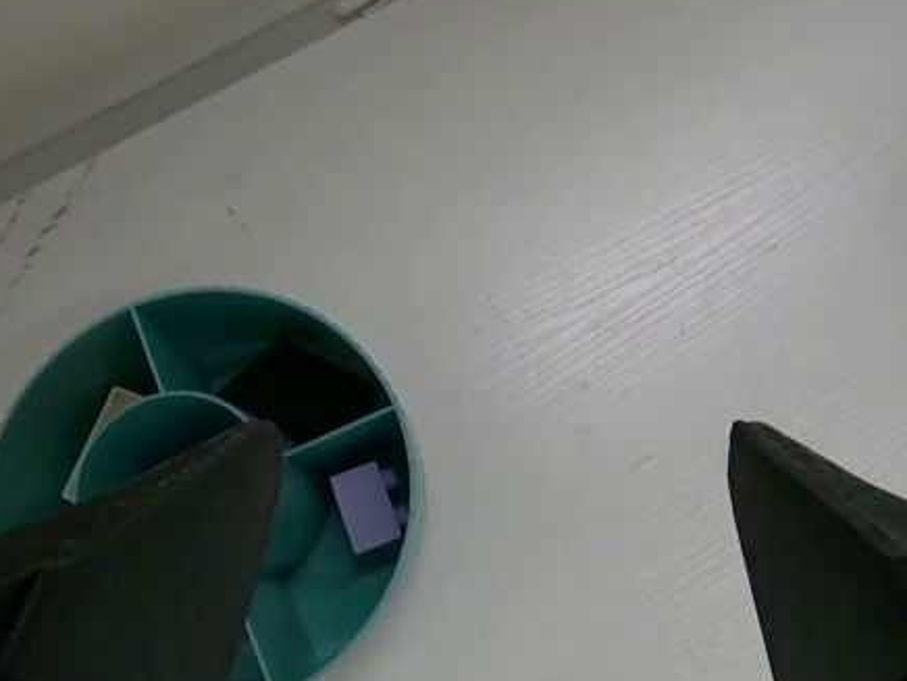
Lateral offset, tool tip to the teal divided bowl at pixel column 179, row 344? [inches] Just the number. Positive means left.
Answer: 5
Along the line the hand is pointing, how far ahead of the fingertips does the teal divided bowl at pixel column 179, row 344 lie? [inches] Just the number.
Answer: 5
